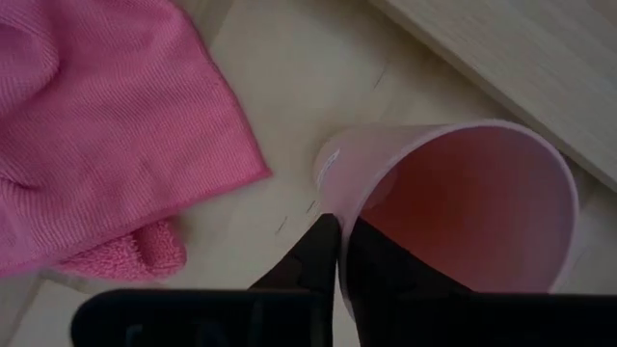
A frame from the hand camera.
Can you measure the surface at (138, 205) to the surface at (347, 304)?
13.2 cm
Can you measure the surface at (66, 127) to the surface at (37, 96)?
1.8 cm
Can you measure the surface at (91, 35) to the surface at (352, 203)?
15.6 cm
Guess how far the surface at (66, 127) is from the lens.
16.4 cm
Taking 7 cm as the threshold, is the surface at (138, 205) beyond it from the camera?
Yep
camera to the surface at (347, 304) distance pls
9.4 cm
